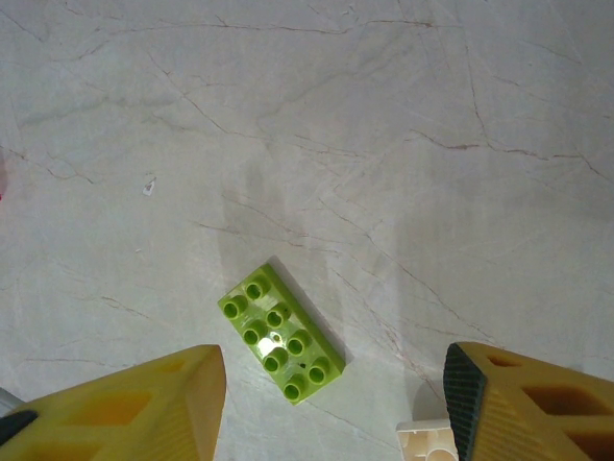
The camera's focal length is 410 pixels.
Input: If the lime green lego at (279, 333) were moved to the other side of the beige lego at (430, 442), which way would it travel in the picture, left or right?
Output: Right
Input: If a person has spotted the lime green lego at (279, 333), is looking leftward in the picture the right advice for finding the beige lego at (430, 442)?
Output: No
